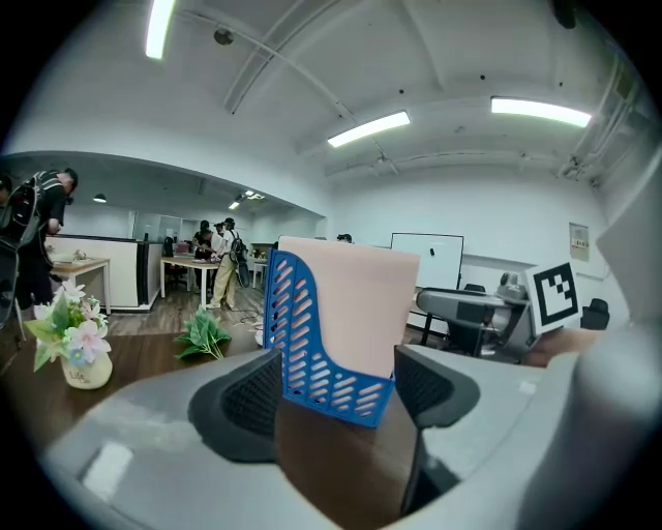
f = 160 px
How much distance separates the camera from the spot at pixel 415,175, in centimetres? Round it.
It's 243 centimetres away.
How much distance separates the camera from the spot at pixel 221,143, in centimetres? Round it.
It's 167 centimetres away.
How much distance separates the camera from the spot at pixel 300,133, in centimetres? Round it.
It's 230 centimetres away.
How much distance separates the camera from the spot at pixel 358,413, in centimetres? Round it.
It's 22 centimetres away.
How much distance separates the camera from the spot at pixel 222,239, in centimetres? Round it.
It's 211 centimetres away.
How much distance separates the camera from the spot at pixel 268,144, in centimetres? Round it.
It's 220 centimetres away.
